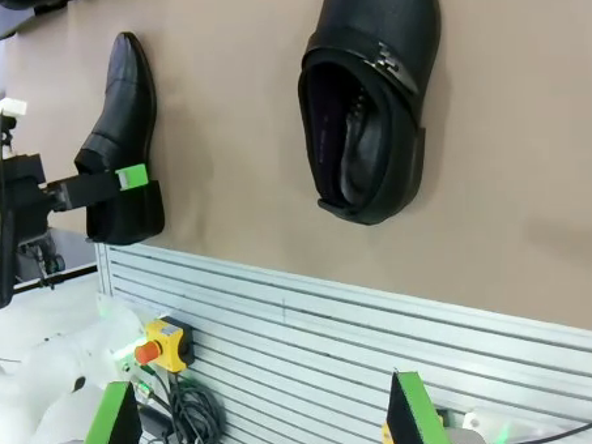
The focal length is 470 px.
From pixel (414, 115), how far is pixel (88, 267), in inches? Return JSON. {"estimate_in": 44.7}
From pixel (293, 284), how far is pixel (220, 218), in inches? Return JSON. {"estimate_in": 7.2}
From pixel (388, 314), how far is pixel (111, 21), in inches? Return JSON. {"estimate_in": 21.7}
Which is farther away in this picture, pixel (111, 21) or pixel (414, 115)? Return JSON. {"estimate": "pixel (111, 21)"}
